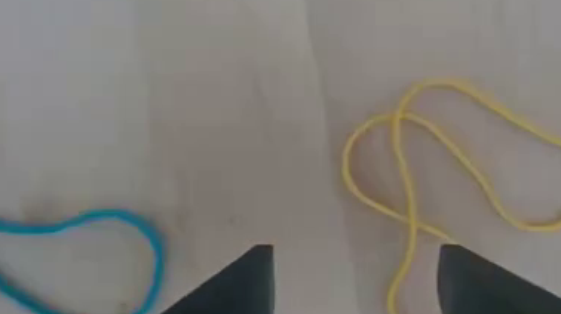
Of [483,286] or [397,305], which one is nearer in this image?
[483,286]

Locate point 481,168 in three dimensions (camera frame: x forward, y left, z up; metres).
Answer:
(0.144, -0.061, -0.003)

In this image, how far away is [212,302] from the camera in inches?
2.95

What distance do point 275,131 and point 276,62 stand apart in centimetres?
1.9

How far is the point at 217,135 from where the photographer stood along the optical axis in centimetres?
14.2

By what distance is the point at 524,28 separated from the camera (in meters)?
0.139

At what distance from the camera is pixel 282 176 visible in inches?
5.66

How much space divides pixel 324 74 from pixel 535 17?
63 millimetres

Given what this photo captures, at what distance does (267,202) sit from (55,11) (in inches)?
3.10

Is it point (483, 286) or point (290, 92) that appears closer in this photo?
point (483, 286)

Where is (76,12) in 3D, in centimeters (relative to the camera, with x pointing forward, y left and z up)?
(13.8, 5.6, 3.9)

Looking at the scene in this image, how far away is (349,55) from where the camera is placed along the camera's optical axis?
0.140 metres

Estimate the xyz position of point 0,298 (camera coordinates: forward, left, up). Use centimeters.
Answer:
(14.8, 8.6, -4.4)

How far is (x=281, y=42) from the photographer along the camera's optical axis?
0.139m

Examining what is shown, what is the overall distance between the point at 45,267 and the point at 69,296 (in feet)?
0.038

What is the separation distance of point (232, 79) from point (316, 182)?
0.127ft

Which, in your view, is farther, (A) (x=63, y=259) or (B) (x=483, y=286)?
(A) (x=63, y=259)

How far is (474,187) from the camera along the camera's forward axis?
0.144 m

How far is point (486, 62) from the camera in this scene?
0.459ft

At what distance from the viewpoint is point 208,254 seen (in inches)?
5.77
